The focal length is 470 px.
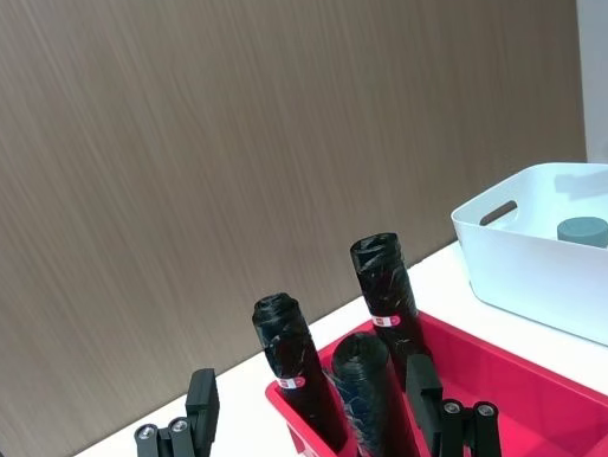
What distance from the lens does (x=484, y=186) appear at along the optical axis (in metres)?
0.76

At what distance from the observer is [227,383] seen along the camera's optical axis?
587mm

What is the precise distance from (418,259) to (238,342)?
0.30 meters

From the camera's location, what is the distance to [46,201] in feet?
1.55

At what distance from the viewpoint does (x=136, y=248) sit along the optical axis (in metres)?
0.53

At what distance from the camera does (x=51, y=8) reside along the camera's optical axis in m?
0.44

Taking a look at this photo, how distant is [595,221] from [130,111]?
518 millimetres

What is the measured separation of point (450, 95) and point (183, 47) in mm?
392

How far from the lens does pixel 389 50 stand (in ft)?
2.05

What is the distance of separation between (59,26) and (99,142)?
0.12 metres

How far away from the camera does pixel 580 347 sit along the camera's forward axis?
47.3 cm

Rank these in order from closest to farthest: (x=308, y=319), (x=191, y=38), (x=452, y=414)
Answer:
1. (x=452, y=414)
2. (x=191, y=38)
3. (x=308, y=319)

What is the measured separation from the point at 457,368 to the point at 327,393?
13.1 centimetres

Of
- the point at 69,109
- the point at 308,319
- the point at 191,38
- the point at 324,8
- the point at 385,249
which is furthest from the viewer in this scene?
the point at 308,319

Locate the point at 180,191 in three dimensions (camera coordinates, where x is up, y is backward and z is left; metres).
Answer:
(0.043, -0.535, 0.143)

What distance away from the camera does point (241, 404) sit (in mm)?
544

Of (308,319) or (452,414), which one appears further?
(308,319)

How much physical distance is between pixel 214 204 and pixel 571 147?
66.0 centimetres

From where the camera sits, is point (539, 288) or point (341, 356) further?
point (539, 288)

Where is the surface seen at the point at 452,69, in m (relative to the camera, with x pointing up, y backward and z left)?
(0.232, -0.680, -0.216)

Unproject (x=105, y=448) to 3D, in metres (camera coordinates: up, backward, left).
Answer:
(-0.257, -0.537, 0.232)

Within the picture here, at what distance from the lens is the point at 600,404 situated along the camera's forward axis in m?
0.32

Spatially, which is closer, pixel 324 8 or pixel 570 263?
pixel 570 263
